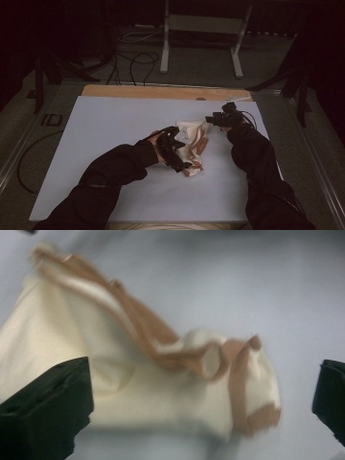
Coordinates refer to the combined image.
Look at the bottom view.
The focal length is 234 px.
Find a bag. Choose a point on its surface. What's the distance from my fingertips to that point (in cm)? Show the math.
Where the fingertips would meet: pixel (202, 373), depth ~ 11.2 cm
Bag: pixel (130, 392), depth ~ 17.6 cm
Ahead = object depth - fingertip depth = 17.6 - 11.2 = 6.4 cm
Right of the fingertips ~ -4.8 cm
Down from the fingertips ~ 1.8 cm
Total distance = sqrt(ahead**2 + right**2 + down**2) = sqrt(6.4**2 + (-4.8)**2 + 1.8**2) = 8.2 cm
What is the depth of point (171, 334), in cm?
19.4
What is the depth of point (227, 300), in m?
0.20
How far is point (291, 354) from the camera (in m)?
0.18
